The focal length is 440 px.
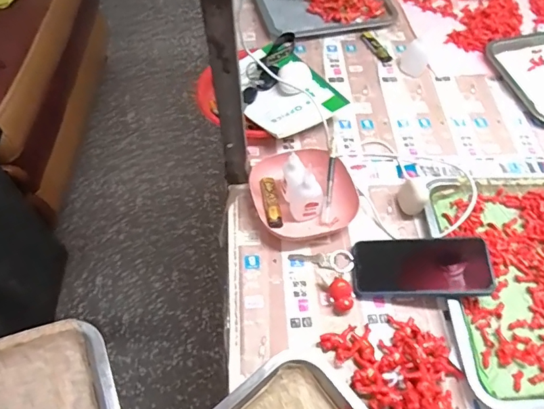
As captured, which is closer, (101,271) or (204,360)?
(204,360)

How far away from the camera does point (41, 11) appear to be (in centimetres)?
123.8

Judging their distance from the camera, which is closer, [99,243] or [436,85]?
[436,85]

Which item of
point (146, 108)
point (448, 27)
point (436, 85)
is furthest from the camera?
point (146, 108)

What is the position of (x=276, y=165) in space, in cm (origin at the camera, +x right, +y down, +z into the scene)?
(0.6, -5.6, 63.8)

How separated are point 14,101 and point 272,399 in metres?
0.98

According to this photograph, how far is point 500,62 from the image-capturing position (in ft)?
2.60

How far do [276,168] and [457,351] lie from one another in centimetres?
32.8

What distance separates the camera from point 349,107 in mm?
731

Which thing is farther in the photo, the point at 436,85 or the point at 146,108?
the point at 146,108

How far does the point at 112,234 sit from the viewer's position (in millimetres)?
1377

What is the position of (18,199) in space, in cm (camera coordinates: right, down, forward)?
(-66.5, -1.3, 116.7)

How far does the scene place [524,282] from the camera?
0.56 m

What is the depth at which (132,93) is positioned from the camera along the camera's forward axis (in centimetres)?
175.0

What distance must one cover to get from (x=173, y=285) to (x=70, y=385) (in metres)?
0.84

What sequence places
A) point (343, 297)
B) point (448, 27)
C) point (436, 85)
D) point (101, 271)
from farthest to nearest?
1. point (101, 271)
2. point (448, 27)
3. point (436, 85)
4. point (343, 297)

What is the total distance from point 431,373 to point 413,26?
0.64 metres

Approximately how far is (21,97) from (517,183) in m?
1.11

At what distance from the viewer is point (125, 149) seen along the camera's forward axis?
1594 mm

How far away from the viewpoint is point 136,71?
1.85 meters

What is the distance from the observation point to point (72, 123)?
1.64 meters

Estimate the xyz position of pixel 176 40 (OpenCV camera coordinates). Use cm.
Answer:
(-42.0, -72.0, 195.2)

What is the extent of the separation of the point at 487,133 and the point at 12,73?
3.484 ft
